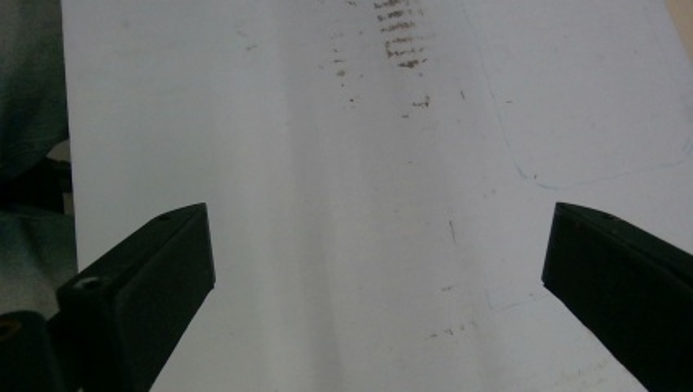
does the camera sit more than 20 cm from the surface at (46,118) yep
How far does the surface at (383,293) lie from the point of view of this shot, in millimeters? 234 mm from the camera.
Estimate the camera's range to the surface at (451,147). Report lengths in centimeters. Approximately 26.5 cm.
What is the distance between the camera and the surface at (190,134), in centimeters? Approximately 23.8 cm.
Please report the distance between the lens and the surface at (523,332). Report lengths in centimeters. 24.3 cm or so.
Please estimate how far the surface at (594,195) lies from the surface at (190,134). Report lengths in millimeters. Around 303 mm, point to point.
